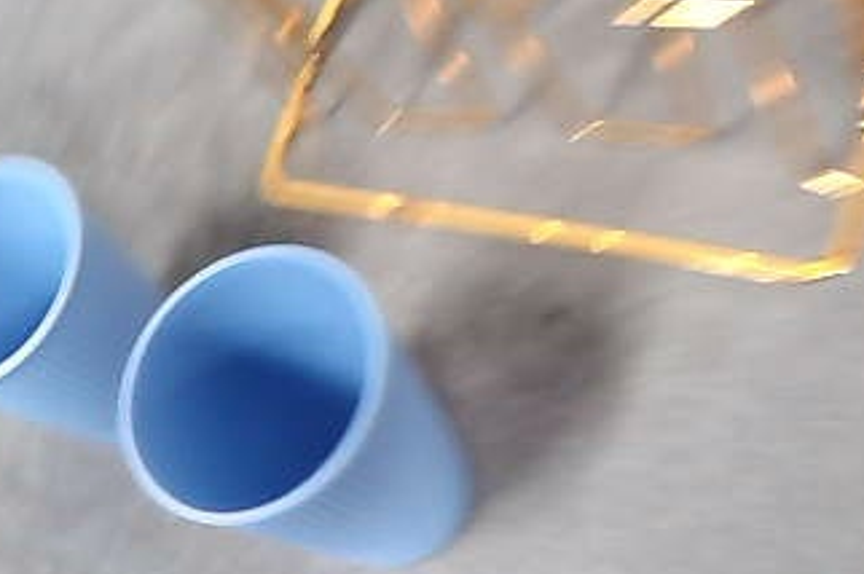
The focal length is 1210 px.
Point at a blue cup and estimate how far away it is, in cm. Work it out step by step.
Pixel: (277, 417)
Edge pixels: (132, 356), (455, 433)
Size in the image = √((455 - 132)² + (433 - 356)²) = 332 px
True size ≈ 10.4 cm
Depth = focal length × true size / size in the image = 1210 × 10.4 / 332 = 37.9 cm
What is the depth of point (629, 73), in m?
0.43
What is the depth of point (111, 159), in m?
0.54
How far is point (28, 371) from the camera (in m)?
0.39
